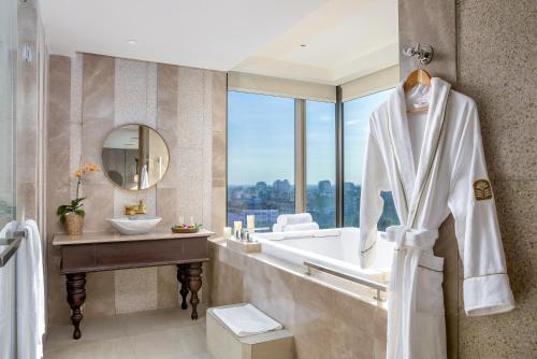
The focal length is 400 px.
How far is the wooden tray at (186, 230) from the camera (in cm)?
368.0
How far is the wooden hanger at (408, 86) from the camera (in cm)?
177.1
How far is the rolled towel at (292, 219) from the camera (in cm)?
414.1
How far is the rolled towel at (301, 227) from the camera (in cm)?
406.2
